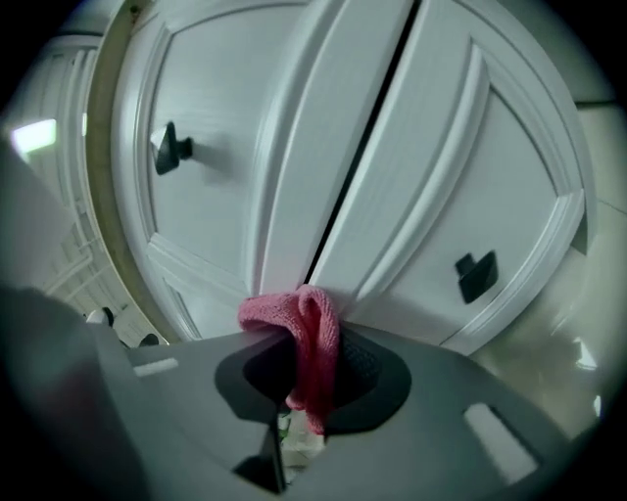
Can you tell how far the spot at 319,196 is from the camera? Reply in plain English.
The picture puts the spot at 319,196 at a depth of 7.0 centimeters.
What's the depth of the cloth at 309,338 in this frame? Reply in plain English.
In this image, the depth of the cloth at 309,338 is roughly 8.9 centimeters.
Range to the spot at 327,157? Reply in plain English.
The picture puts the spot at 327,157 at a depth of 6.1 centimeters.
